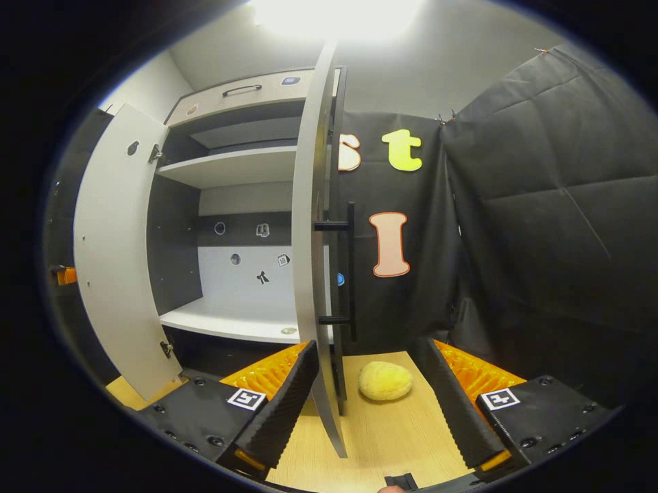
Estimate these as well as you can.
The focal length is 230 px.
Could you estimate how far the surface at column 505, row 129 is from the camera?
428 millimetres
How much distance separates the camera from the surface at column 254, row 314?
567 millimetres
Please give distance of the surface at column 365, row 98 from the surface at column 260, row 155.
881 millimetres
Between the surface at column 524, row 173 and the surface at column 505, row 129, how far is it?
202 millimetres
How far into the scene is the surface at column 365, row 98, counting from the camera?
910 millimetres
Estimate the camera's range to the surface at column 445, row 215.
845 millimetres
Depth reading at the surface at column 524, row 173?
390 millimetres
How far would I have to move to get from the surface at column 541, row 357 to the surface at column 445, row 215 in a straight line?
745 millimetres
